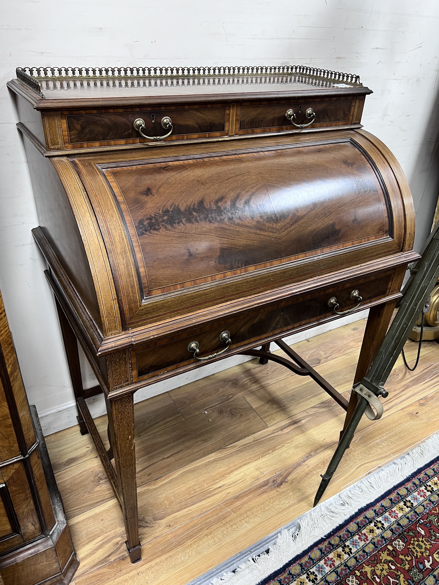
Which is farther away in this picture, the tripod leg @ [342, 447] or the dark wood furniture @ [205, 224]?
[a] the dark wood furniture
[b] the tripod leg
b
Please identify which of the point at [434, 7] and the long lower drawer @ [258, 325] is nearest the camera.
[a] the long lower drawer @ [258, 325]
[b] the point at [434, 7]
a
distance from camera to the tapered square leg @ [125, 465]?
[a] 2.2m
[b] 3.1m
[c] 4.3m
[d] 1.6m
d
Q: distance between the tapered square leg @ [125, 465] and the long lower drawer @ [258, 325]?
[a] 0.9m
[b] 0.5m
b
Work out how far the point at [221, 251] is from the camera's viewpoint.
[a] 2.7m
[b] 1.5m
b
